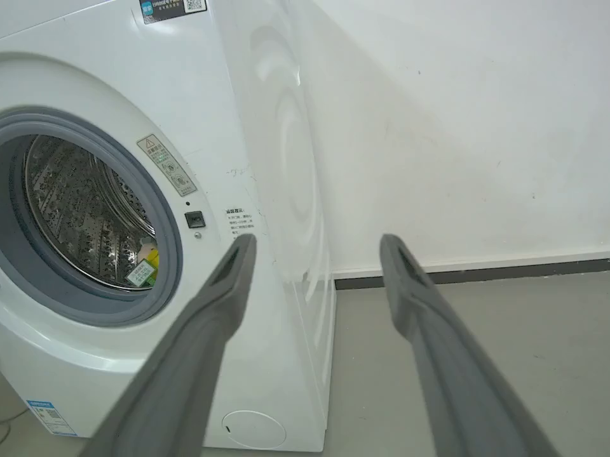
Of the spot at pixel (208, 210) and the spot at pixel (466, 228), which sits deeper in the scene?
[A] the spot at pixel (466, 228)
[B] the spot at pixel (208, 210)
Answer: [A]
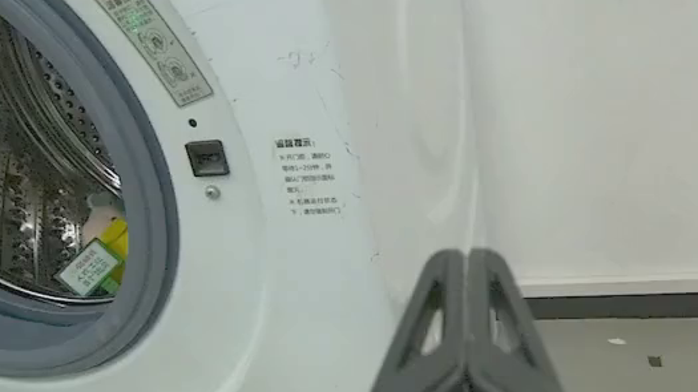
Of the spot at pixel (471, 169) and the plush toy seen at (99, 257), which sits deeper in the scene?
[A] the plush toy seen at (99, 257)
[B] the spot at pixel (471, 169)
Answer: [B]
